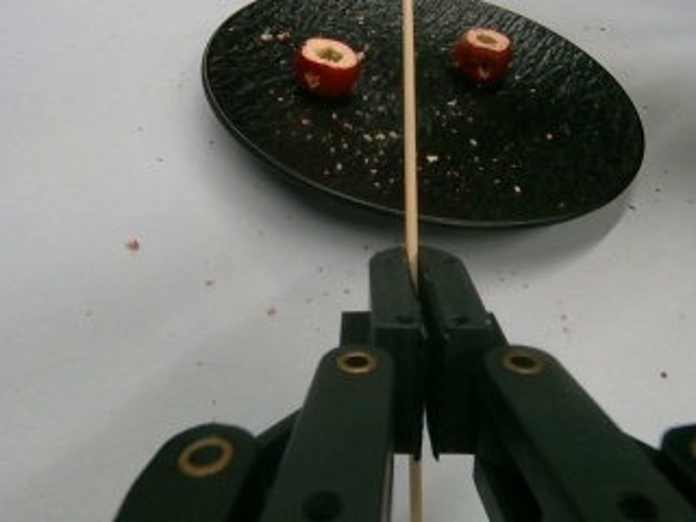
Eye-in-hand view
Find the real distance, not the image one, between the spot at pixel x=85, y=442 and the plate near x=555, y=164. 20 cm.
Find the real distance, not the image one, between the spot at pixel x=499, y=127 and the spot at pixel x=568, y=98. 5 cm.
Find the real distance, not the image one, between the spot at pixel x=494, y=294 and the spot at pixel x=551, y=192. 5 cm.
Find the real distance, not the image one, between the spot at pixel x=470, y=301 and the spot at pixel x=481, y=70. 20 cm.
